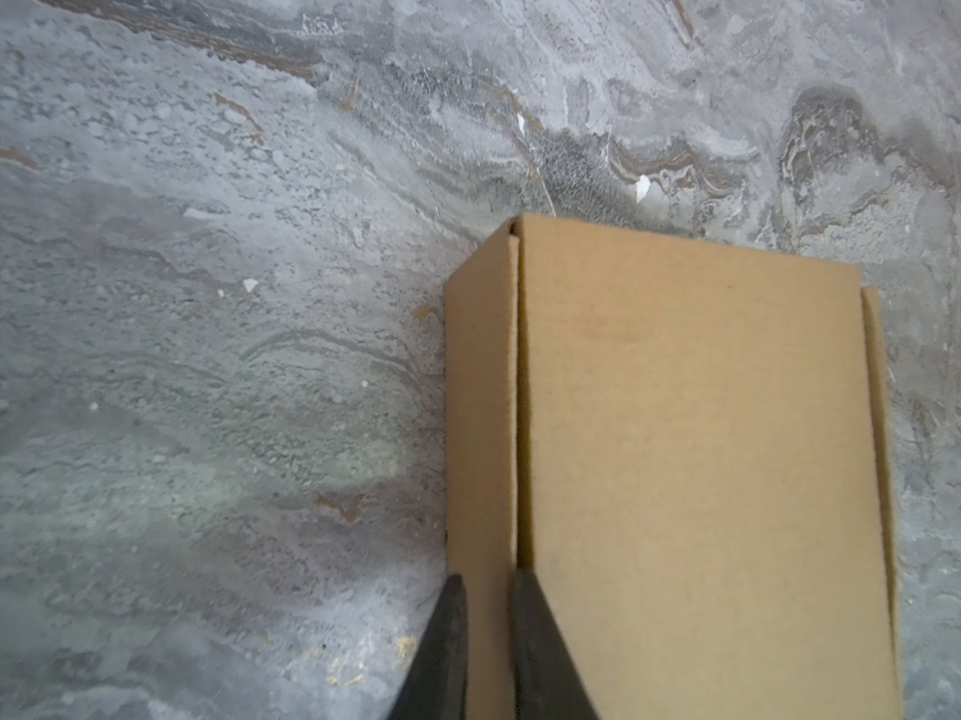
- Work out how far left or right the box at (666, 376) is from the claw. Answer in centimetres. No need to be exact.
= 5 to the right
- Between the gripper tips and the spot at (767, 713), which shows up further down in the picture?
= the spot at (767, 713)
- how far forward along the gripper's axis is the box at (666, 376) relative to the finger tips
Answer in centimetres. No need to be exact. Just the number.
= 4
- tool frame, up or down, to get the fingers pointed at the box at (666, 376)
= up
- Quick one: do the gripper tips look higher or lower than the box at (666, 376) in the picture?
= lower
